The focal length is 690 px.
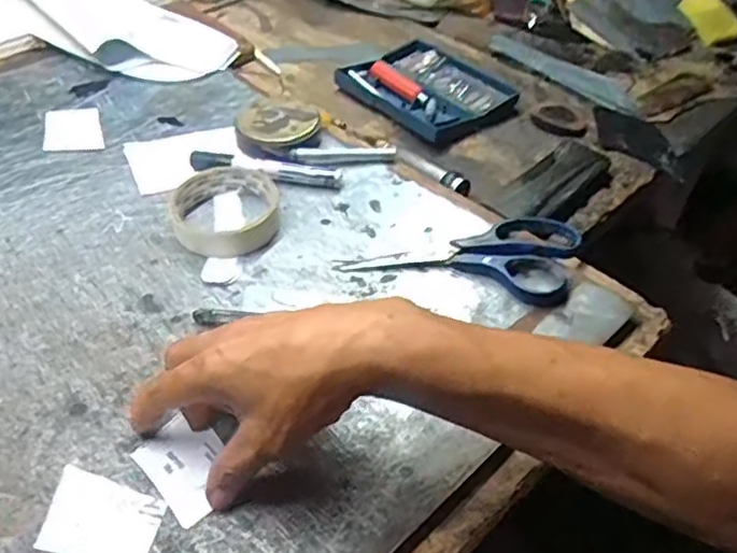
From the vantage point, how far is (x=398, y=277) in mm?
503

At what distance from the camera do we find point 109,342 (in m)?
0.46

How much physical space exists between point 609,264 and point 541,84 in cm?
27.5

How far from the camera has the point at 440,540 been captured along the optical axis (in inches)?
14.59

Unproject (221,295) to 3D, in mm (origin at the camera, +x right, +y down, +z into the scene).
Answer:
(-106, 14, 494)

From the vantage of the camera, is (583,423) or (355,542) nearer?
(583,423)

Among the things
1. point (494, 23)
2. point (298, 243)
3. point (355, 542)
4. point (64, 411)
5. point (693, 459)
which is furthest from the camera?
point (494, 23)

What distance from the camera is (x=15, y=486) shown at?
1.268ft

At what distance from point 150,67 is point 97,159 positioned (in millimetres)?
155

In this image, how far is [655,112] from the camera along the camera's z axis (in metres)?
0.78

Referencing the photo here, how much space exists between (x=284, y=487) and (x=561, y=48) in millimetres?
700

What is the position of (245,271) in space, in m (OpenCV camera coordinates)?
(-0.091, -0.004, 0.511)

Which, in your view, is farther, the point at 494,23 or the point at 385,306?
the point at 494,23

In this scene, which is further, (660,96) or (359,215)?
(660,96)

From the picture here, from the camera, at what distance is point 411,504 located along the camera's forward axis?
1.239 feet

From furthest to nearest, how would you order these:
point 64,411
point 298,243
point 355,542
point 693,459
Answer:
point 298,243 > point 64,411 > point 355,542 > point 693,459

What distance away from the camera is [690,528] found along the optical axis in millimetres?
340

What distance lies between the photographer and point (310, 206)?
1.864ft

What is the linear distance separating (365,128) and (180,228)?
246 mm

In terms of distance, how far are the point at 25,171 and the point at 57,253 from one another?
11.6 cm

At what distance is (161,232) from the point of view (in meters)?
0.54

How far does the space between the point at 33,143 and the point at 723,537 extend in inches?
23.87

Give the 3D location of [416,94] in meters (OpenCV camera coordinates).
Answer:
(0.051, -0.191, 0.718)
